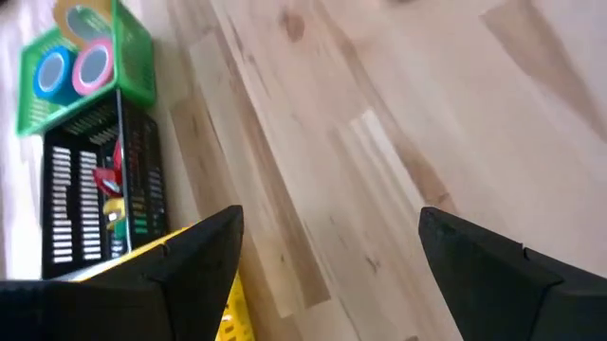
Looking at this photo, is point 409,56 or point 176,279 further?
point 409,56

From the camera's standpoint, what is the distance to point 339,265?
0.724 feet

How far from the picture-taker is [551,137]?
186mm

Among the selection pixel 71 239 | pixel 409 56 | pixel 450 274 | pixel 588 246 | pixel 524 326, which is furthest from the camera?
pixel 71 239

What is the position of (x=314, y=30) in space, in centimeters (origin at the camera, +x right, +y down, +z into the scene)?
(0.7, -12.4, 26.6)

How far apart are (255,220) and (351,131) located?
0.106m

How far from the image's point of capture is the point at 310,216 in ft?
0.774

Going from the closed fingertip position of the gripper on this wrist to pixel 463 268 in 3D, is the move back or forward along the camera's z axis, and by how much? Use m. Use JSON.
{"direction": "back", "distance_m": 0.029}

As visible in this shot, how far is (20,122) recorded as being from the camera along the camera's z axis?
1.046ft

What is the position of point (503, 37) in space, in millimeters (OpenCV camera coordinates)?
(134, -93, 206)

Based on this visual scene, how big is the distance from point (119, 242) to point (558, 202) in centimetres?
36.1

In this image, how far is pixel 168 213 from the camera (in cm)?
29.1

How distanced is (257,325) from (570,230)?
217 mm

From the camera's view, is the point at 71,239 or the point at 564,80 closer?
the point at 564,80

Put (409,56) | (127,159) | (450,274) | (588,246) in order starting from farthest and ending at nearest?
1. (127,159)
2. (409,56)
3. (588,246)
4. (450,274)

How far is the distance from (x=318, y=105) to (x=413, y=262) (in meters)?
0.139

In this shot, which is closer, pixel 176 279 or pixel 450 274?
pixel 176 279

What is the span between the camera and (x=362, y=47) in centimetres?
24.5

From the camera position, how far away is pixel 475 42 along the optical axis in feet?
0.699

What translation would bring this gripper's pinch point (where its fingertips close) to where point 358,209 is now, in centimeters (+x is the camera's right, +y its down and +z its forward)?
(2.8, 0.7, 11.3)

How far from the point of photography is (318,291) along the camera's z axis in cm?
22.3

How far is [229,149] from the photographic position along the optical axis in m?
0.277

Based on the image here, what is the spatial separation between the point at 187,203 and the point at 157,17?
22.6cm

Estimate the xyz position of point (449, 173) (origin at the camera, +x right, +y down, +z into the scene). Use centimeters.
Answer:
(9.6, 0.0, 20.4)

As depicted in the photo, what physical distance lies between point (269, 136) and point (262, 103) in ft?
0.108

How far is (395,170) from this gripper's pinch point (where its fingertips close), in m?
0.123

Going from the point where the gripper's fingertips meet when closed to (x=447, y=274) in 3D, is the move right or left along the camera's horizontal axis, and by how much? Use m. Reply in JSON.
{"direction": "right", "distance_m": 0.031}
